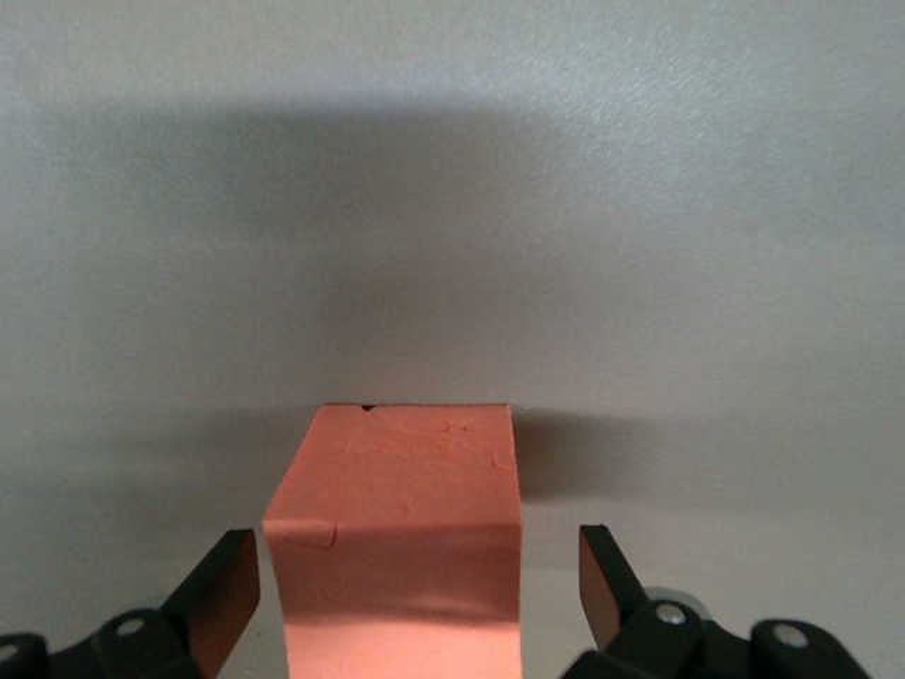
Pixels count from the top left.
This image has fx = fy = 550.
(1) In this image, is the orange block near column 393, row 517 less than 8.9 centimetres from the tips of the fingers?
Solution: yes
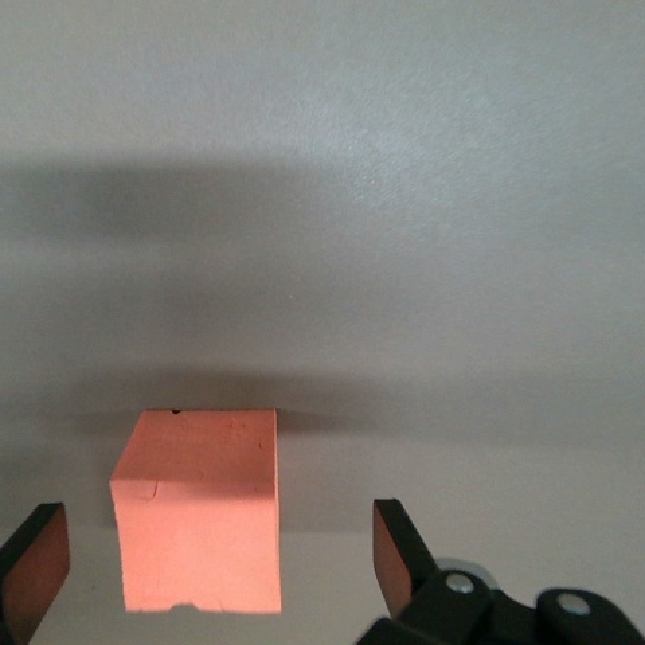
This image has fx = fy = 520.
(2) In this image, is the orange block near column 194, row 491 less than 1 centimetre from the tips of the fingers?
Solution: no
